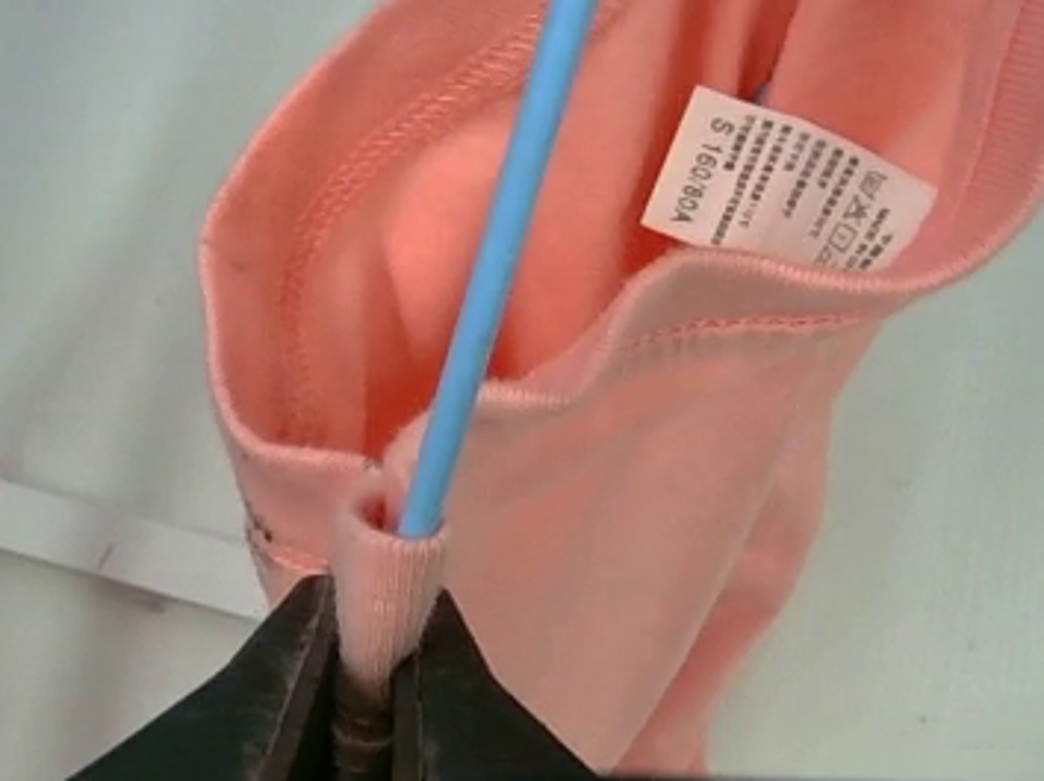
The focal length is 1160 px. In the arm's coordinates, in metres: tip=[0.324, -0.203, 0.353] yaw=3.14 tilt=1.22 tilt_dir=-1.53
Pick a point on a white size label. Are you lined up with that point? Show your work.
White size label: pixel (788, 187)
Where the gripper would land, going straight down: (364, 608)
Gap right in the image ≈ 0.065 m
Gap up in the image ≈ 0.074 m
Image right, in the arm's axes = (cos(yaw), sin(yaw)) = (cos(3.14), sin(3.14)) = (-1.000, 0.002)
Image up, in the arm's axes = (-sin(yaw), cos(yaw)) = (-0.002, -1.000)
Move = gap right * image right + gap up * image up = 0.065 * (-1.000, 0.002) + 0.074 * (-0.002, -1.000) = (-0.065, -0.074) m
Target = tip + move = (0.324, -0.203) + (-0.065, -0.074) = (0.259, -0.277) m
Distance to move = sqrt((-0.065)^2 + (-0.074)^2) = 0.098 m
Lined up (within 0.02 m)? 0.098 >= 0.02, so no
